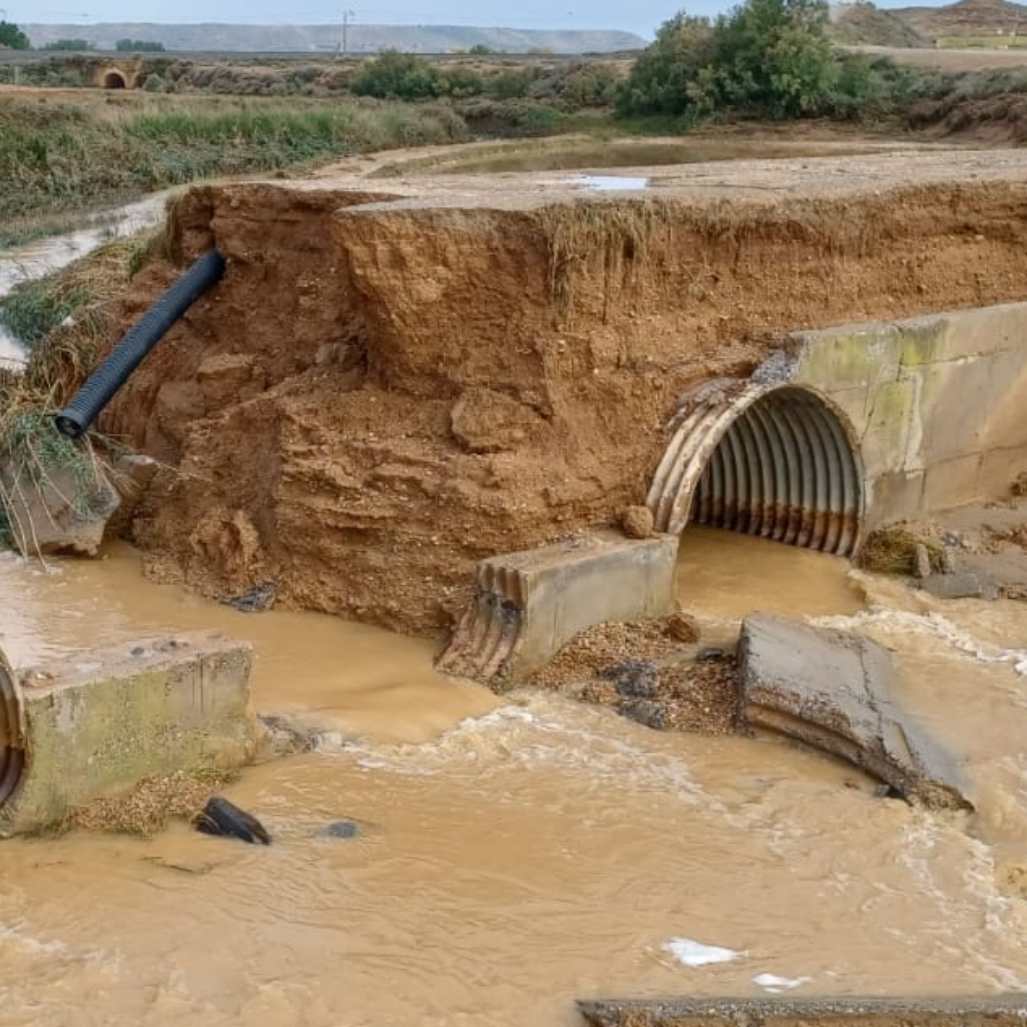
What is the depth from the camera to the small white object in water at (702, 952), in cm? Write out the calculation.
Edges: (664, 943), (735, 959)
True size parallel to the image plane ≈ 29.9 cm
Apparent size = √((735 − 664)² + (959 − 943)²) = 73 px
Focal length ≈ 1710 px
Distance from the camera = focal length × true size ÷ apparent size = 1710 × 29.9 ÷ 73 = 700.4 cm
